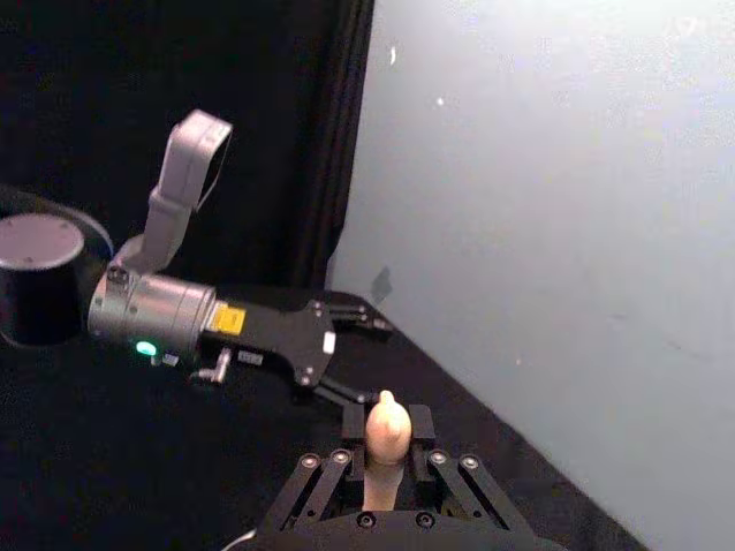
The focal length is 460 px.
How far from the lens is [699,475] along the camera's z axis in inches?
14.74

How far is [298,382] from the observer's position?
0.312 metres

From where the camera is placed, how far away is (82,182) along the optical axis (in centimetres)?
81.0

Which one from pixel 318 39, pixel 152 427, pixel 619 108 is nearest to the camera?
pixel 152 427

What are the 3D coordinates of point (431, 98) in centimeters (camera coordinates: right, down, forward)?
(10.2, -28.3, 72.5)

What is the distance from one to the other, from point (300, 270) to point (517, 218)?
0.538 metres

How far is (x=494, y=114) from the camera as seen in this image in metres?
0.600

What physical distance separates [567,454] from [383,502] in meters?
0.398

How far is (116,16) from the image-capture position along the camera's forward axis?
755 millimetres

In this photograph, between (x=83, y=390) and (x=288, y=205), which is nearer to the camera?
(x=83, y=390)

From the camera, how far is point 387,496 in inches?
6.23

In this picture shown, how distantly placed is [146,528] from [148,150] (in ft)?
2.326

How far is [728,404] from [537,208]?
266 mm

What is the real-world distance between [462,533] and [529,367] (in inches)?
18.61

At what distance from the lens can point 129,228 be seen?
86.4 cm

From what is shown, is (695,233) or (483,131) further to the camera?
(483,131)

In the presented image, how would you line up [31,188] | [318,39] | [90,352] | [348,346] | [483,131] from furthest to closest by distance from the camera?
1. [318,39]
2. [31,188]
3. [348,346]
4. [483,131]
5. [90,352]

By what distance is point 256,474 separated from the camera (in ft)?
1.269

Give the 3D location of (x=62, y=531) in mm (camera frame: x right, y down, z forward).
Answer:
(-205, 172, 301)

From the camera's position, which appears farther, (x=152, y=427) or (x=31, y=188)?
(x=31, y=188)

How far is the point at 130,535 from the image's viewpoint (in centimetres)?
30.9

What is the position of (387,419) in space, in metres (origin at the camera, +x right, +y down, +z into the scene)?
(0.006, 0.046, 0.145)

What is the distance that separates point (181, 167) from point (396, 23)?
733 mm
